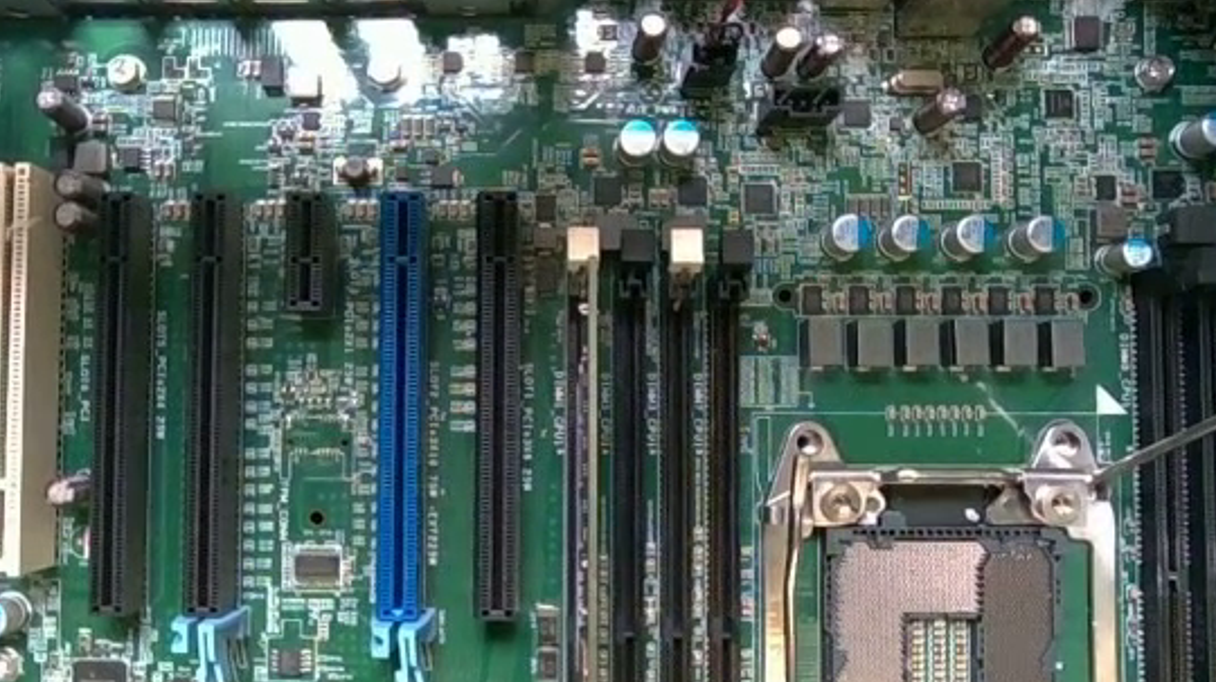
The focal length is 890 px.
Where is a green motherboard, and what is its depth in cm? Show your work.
Location: (627, 473)
Edge pixels: (54, 465), (1130, 440)
Apparent size = sqrt((1130 - 54)^2 + (465 - 440)^2) = 1076 px
Physical size: about 23.6 cm
Depth = focal length * physical size / apparent size = 890 * 23.6 / 1076 = 19.5 cm
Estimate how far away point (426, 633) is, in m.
0.189
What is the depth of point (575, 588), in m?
0.192
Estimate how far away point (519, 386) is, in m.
0.192
